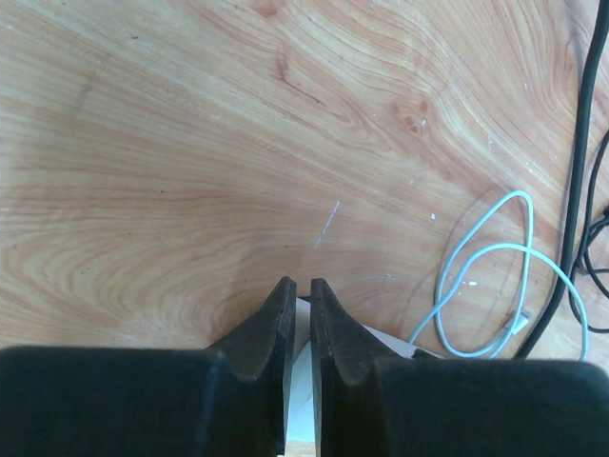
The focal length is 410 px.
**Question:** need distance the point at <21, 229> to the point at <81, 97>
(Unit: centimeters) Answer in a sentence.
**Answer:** The Euclidean distance from the point at <21, 229> to the point at <81, 97> measures 4.1 centimetres.

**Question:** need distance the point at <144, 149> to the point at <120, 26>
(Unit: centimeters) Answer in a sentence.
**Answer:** The Euclidean distance from the point at <144, 149> to the point at <120, 26> measures 3.5 centimetres.

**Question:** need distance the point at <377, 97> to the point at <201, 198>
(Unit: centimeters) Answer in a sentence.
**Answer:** The Euclidean distance from the point at <377, 97> to the point at <201, 198> measures 8.7 centimetres.

